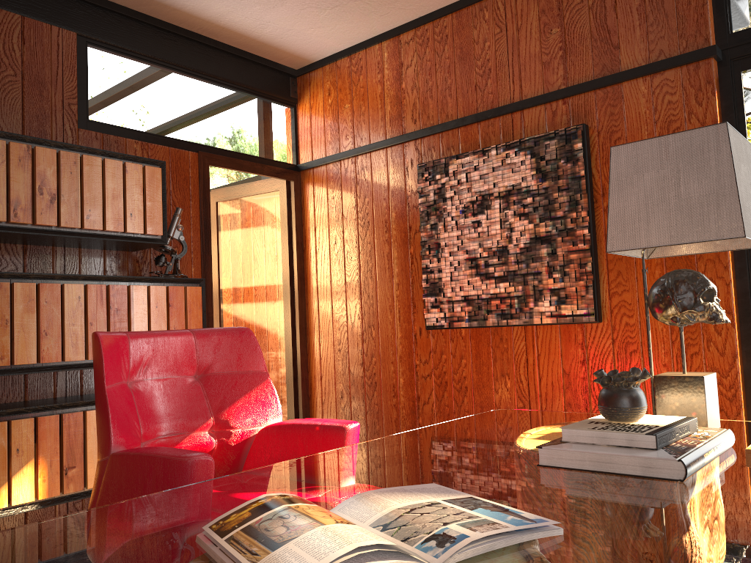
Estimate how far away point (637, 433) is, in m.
1.36
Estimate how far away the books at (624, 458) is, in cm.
136.4
